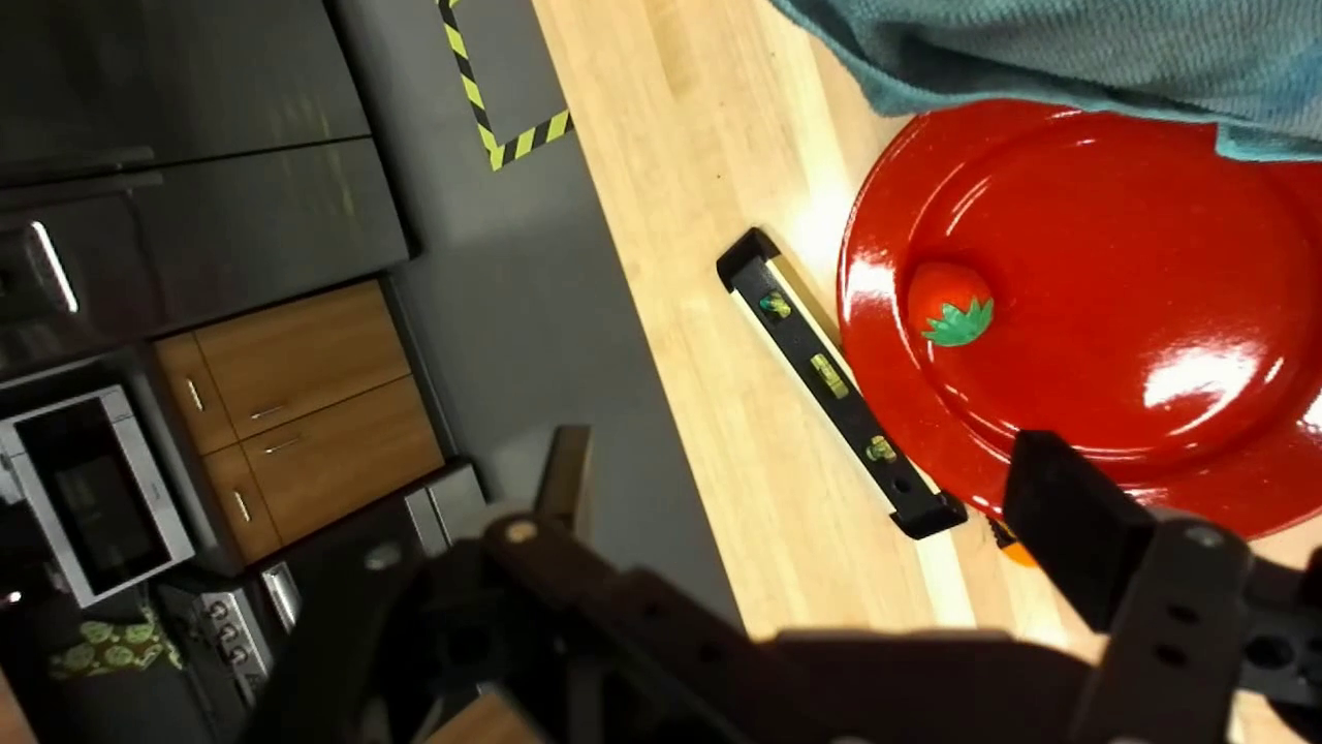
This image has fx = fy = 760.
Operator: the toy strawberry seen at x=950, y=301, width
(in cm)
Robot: Probably around 4 cm.
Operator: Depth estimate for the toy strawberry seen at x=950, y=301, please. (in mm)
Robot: I'd say 398 mm.
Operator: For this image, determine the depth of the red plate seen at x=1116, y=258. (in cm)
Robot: The depth is 38 cm.
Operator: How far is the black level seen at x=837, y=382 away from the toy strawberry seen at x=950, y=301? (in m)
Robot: Roughly 0.10 m.
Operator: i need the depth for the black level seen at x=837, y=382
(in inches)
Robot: The depth is 19 in.
